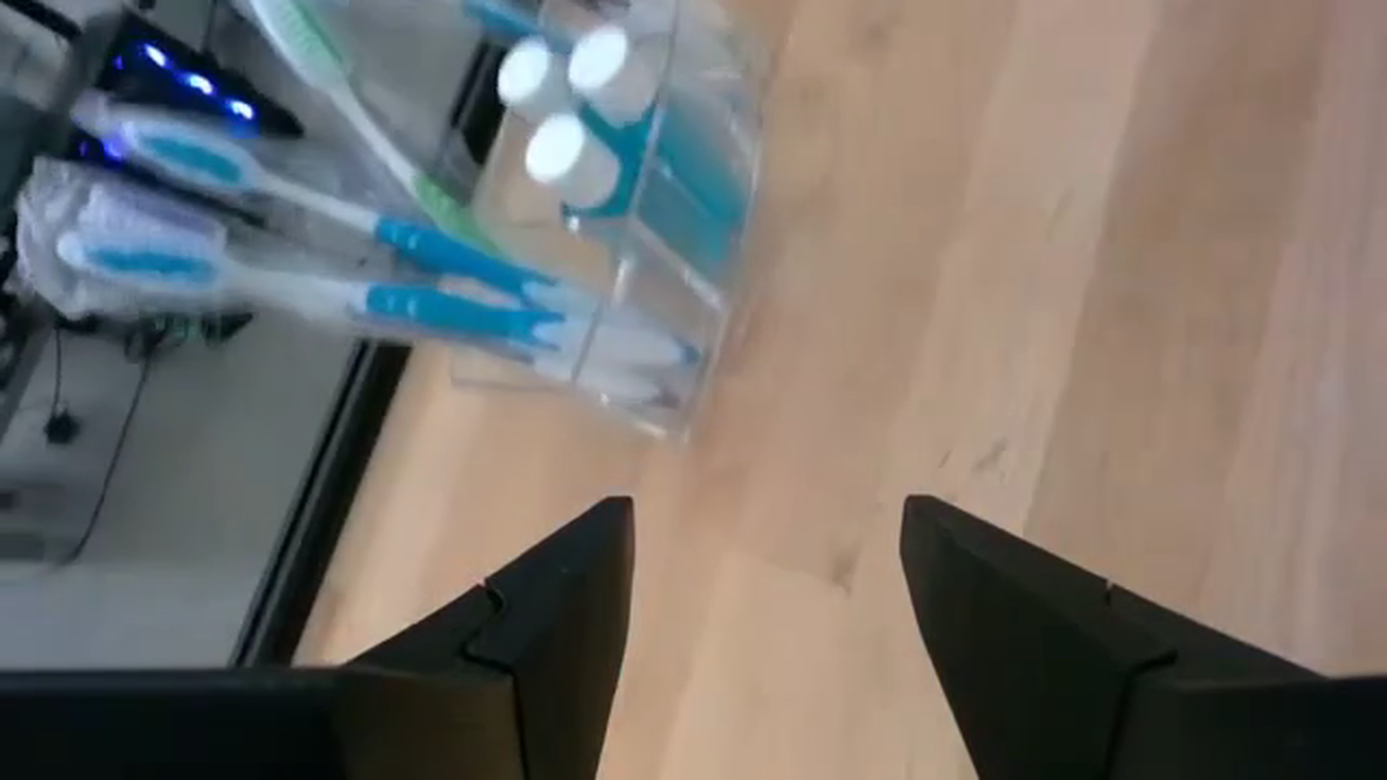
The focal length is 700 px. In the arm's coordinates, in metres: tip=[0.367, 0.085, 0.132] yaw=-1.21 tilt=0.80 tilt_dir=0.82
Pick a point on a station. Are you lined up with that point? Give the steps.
Station: at (577, 228)
Going straight down, the gripper lands at: (910, 589)
Gap right in the image ≈ -0.088 m
Gap up in the image ≈ 0.116 m
Image right, in the arm's axes = (cos(yaw), sin(yaw)) = (cos(-1.21), sin(-1.21)) = (0.353, -0.936)
Image up, in the arm's axes = (-sin(yaw), cos(yaw)) = (0.936, 0.353)
Move = gap right × image right + gap up × image up = -0.088 × (0.353, -0.936) + 0.116 × (0.936, 0.353) = (0.078, 0.123) m
Goal = tip + move = (0.367, 0.085) + (0.078, 0.123) = (0.445, 0.208) m
Distance to move = √(0.078² + 0.123²) = 0.146 m
Lined up (within 0.02 m)? 0.146 ≥ 0.02, so no
